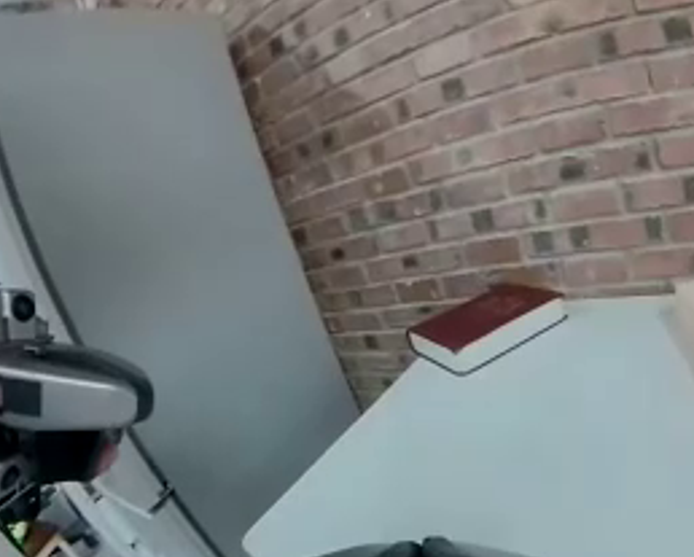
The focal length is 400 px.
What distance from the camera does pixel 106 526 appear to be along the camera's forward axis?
1.016m

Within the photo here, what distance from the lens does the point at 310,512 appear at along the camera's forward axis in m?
0.404

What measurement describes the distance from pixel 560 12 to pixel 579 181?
277mm

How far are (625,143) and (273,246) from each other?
72.5 cm

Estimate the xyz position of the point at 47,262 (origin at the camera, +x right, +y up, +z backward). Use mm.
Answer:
(-477, 38, -600)

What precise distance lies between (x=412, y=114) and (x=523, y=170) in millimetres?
237

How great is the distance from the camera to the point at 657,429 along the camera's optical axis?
314 mm

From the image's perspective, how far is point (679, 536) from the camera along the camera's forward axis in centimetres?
20.4

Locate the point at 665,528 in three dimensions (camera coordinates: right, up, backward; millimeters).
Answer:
(242, -189, -216)

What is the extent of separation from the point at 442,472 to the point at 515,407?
130 mm

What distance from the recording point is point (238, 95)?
0.912m

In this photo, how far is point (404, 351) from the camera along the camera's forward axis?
3.229ft

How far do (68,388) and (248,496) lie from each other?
70.5 centimetres

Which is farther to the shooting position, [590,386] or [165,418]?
[165,418]

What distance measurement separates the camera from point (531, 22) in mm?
575

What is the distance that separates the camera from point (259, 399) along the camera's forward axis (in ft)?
2.780

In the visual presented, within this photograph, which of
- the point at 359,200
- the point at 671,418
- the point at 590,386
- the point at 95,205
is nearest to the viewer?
the point at 671,418

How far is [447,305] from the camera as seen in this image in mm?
859

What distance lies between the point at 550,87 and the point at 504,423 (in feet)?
1.753

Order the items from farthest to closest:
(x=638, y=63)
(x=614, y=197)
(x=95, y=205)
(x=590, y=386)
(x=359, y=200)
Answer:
(x=359, y=200), (x=95, y=205), (x=614, y=197), (x=638, y=63), (x=590, y=386)

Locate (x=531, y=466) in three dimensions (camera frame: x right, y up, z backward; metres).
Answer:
(0.178, -0.184, -0.344)

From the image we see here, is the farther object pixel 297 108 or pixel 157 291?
pixel 297 108

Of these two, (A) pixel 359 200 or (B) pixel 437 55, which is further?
(A) pixel 359 200
